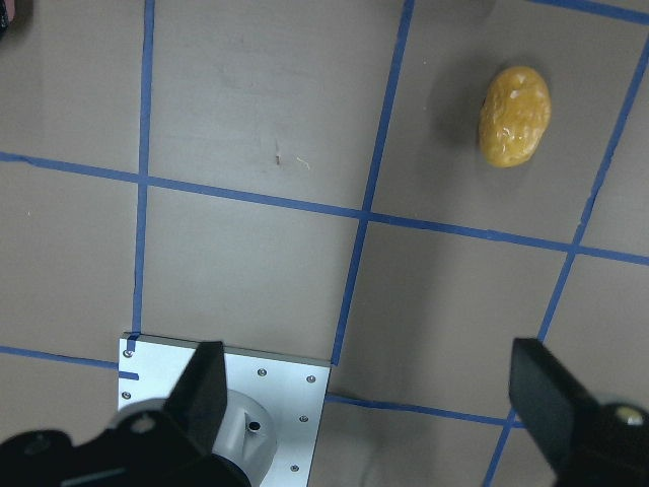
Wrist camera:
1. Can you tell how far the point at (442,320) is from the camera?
approximately 0.554 m
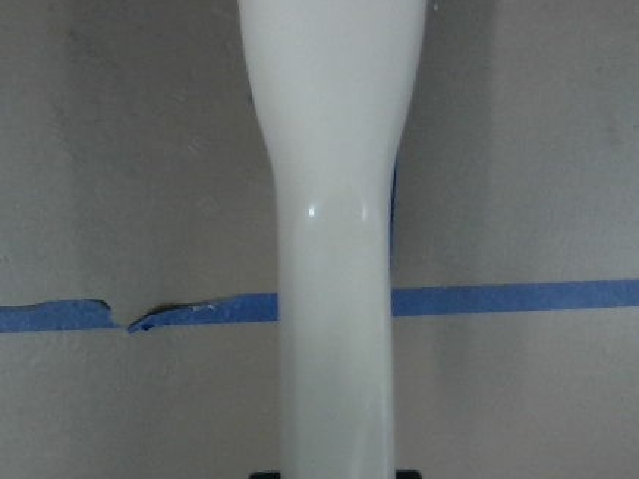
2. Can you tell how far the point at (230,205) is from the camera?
approximately 0.203 m
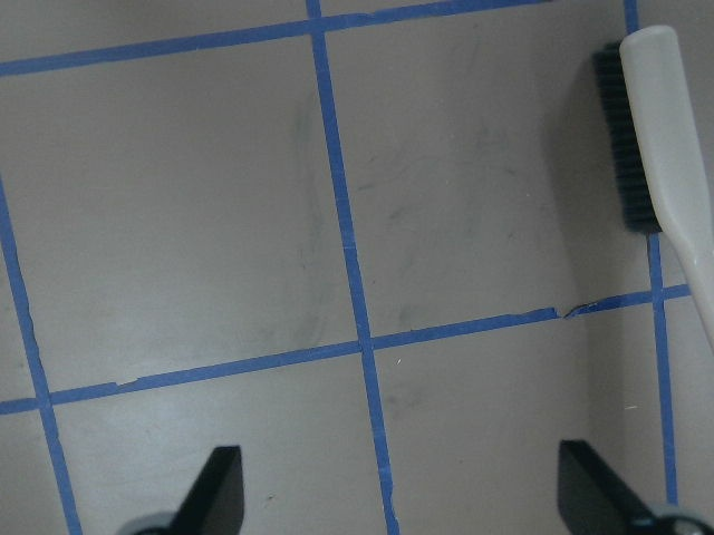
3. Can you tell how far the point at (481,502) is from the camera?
approximately 0.422 m
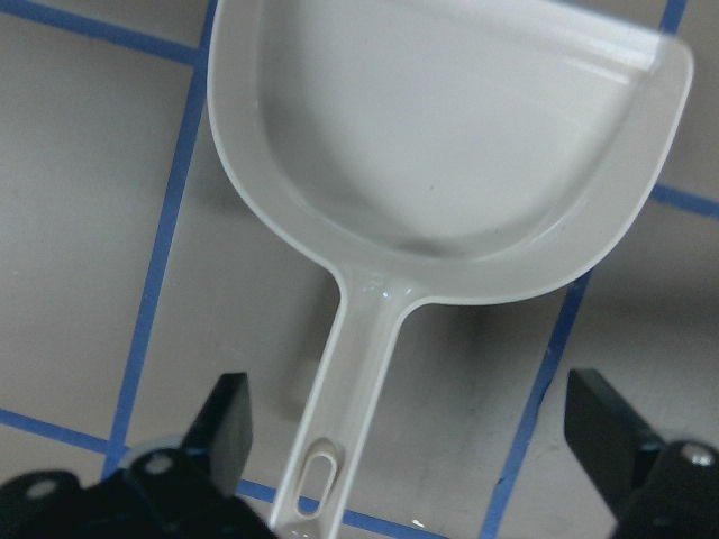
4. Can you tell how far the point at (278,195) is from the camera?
approximately 0.276 m
